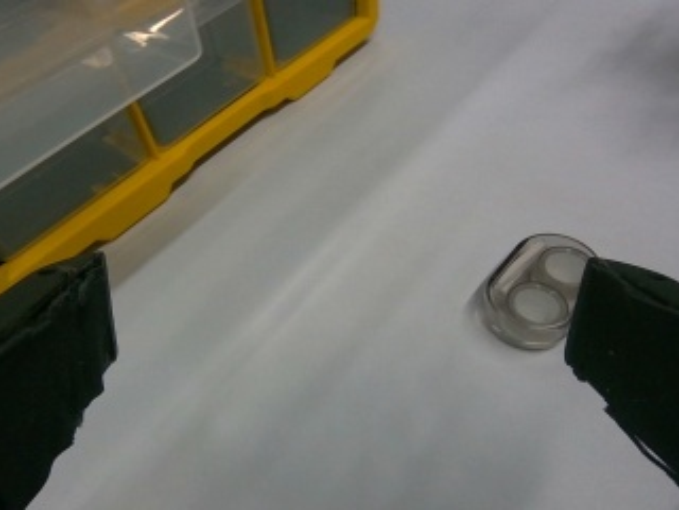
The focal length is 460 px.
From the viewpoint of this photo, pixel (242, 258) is 271 millimeters away.
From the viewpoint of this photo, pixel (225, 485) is 188 millimeters away.
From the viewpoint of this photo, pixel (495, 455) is 193 millimeters away.
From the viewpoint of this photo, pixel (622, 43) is 400 millimeters away.
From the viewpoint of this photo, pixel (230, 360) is 227 millimeters away.
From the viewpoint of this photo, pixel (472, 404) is 207 millimeters away.
